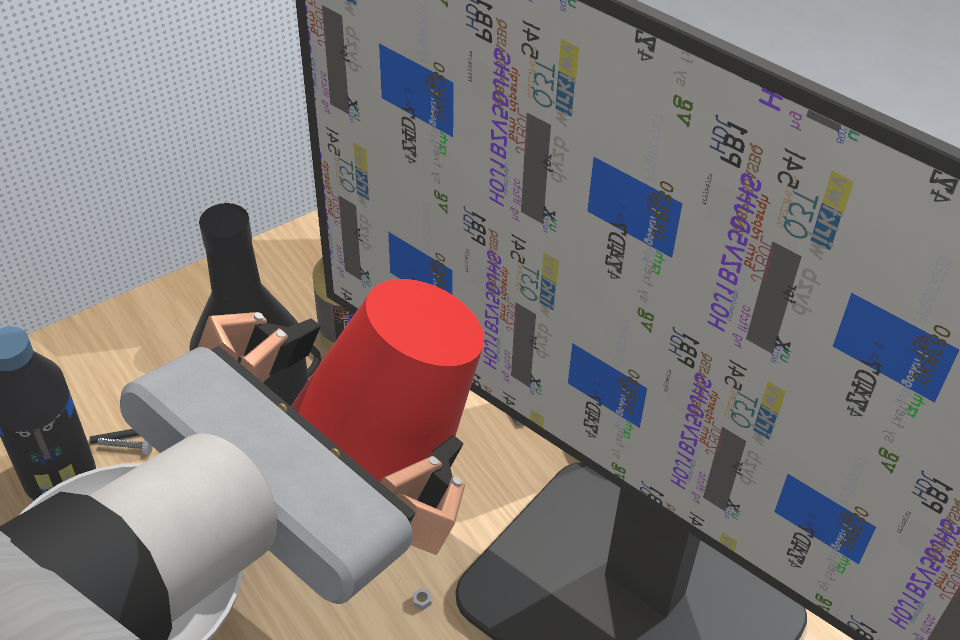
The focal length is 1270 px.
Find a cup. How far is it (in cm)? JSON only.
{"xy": [395, 376], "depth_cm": 61.4}
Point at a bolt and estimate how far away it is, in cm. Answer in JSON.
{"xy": [127, 444], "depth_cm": 101.6}
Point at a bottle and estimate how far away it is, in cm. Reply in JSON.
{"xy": [38, 417], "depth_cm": 91.1}
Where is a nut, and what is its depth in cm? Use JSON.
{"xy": [420, 594], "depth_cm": 93.9}
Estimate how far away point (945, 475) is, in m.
0.635
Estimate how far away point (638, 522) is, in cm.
87.0
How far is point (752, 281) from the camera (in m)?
0.642
